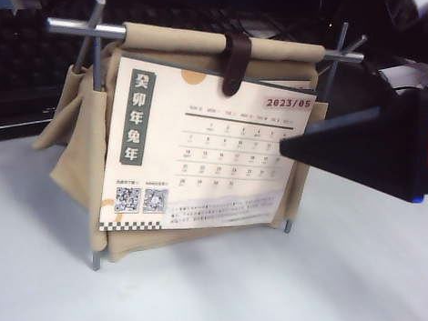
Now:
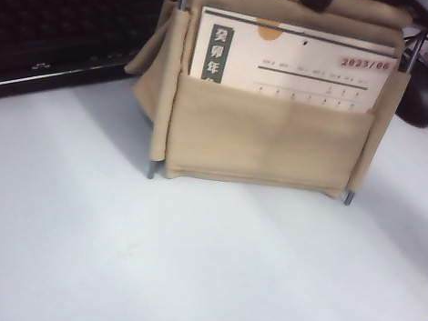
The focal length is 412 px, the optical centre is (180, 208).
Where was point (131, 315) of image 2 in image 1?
out of view
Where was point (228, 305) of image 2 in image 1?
out of view
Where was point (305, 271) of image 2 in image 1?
[299, 314]
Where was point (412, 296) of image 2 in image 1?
out of view
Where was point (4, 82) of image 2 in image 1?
[15, 124]
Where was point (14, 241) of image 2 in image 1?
[18, 279]
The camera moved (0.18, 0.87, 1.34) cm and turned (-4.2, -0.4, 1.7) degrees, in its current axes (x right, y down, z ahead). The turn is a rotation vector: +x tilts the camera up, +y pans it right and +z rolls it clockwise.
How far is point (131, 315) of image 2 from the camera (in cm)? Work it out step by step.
Same point in image 1: out of view, so can't triangulate
Estimated depth ≈ 25.7 cm
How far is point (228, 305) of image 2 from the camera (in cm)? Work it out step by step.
Same point in image 1: out of view, so can't triangulate
Estimated depth ≈ 28.1 cm
